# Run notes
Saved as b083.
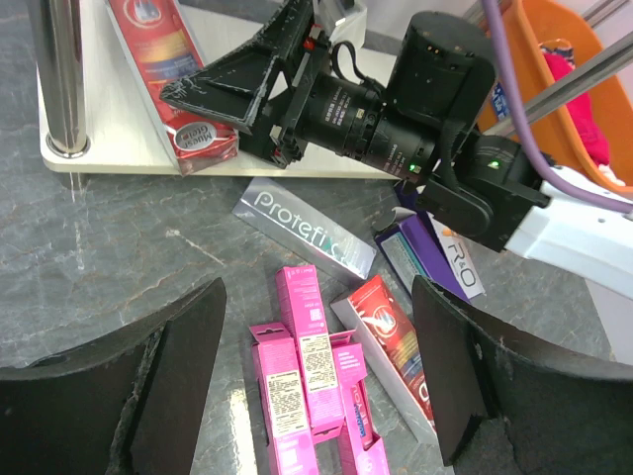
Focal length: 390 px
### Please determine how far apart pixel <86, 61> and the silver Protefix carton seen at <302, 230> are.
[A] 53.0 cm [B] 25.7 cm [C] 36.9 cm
B

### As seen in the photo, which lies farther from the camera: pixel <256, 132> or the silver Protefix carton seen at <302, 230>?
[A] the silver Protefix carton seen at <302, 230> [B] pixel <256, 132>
A

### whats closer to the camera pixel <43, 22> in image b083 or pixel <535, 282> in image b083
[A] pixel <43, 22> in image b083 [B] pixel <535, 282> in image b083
A

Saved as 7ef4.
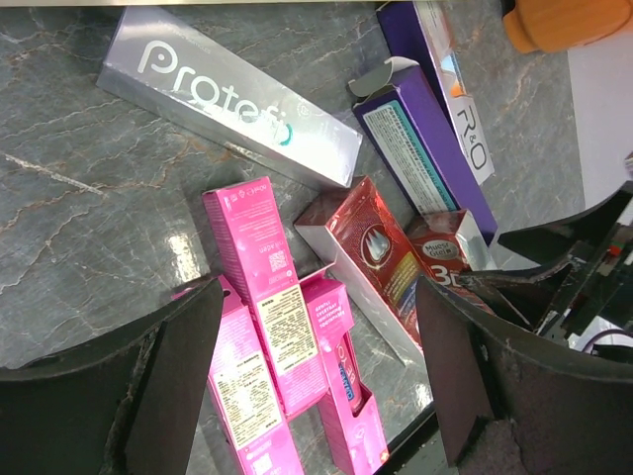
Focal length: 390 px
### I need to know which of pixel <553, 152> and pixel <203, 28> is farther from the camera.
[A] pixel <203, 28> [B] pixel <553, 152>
B

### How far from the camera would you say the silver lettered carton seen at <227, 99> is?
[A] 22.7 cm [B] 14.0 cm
A

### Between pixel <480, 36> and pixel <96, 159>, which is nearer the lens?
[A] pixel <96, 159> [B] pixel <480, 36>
A

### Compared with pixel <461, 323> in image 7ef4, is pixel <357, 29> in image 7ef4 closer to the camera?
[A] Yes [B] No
B

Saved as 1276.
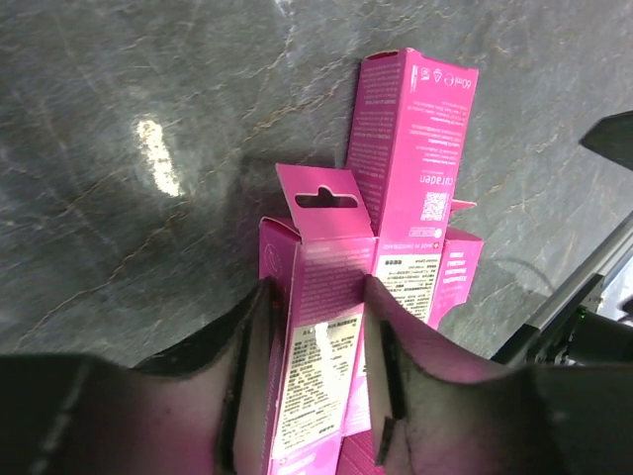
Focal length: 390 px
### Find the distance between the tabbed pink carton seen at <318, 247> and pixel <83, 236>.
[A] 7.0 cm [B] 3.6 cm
A

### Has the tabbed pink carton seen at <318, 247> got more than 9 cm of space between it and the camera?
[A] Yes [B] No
A

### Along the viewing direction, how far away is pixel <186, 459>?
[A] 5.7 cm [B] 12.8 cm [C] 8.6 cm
A

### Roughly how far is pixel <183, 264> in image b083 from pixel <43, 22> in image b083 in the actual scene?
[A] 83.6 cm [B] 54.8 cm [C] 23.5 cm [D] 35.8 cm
C

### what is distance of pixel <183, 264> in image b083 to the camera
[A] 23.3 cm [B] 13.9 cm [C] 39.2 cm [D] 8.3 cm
C

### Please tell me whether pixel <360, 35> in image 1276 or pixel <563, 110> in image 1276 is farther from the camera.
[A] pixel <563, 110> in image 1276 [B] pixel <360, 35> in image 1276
A

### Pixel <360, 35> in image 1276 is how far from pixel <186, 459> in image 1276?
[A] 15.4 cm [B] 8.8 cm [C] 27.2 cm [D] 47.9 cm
A

